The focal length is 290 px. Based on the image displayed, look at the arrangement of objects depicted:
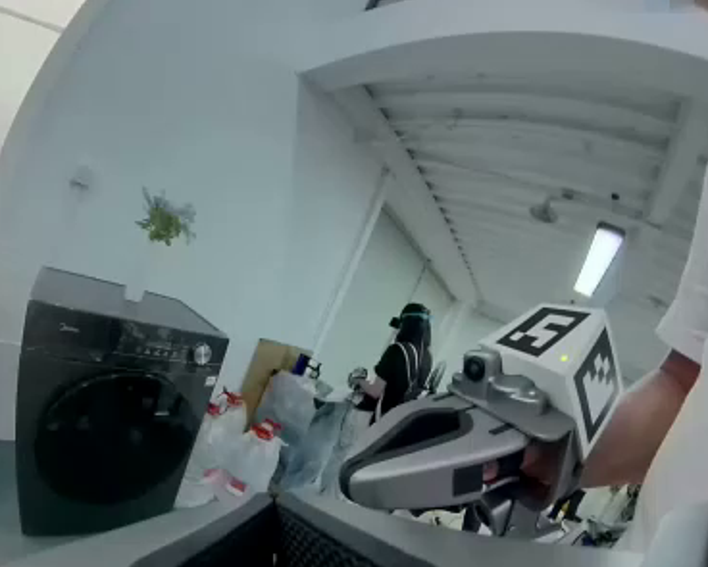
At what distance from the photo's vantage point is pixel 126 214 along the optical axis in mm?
1065

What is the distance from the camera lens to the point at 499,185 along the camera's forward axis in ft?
7.43

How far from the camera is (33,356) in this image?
40.6cm

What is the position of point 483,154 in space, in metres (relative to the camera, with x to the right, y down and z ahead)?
(0.904, -0.896, 2.042)

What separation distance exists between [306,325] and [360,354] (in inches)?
41.95

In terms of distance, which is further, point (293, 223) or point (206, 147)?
point (293, 223)

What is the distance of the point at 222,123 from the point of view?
4.454 feet

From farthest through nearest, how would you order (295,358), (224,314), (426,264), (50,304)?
(426,264)
(295,358)
(224,314)
(50,304)

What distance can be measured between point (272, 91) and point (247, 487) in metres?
2.14

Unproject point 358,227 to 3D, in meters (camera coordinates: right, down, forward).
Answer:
(0.042, -0.426, 2.321)

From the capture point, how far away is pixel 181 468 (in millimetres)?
769

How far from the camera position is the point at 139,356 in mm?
625

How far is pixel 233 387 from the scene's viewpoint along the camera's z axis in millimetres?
1663

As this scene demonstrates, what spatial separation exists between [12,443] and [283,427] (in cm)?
161.6

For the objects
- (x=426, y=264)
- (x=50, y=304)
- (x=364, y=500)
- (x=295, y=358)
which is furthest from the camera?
(x=426, y=264)

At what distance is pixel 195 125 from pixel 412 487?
1.63 m

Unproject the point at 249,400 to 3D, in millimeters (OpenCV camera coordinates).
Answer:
(-705, 800, 1797)

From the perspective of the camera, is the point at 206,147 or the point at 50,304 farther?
the point at 206,147

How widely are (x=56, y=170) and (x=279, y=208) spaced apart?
1156 mm

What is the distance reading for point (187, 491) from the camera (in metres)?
0.91

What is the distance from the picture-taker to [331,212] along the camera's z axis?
2.05 m

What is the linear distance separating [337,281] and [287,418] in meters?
1.08

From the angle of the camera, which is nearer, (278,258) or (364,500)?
(364,500)
